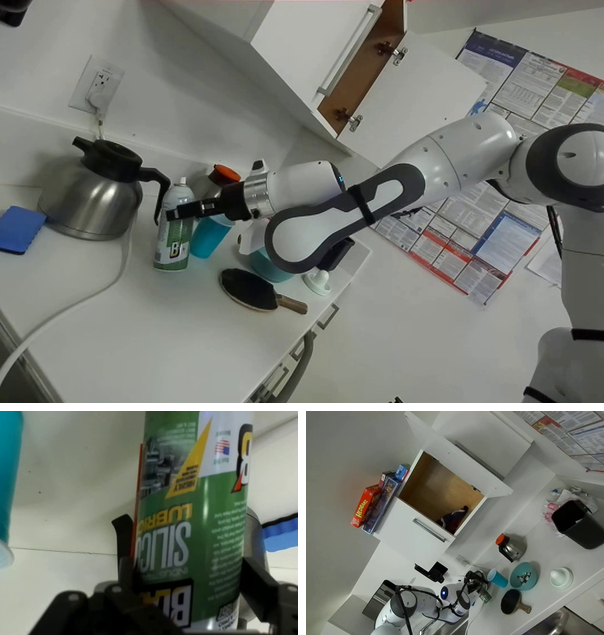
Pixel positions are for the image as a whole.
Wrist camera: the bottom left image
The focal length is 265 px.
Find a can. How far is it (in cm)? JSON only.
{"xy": [192, 530], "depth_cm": 12.8}
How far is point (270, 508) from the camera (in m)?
0.311
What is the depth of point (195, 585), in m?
0.129
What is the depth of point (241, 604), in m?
0.261
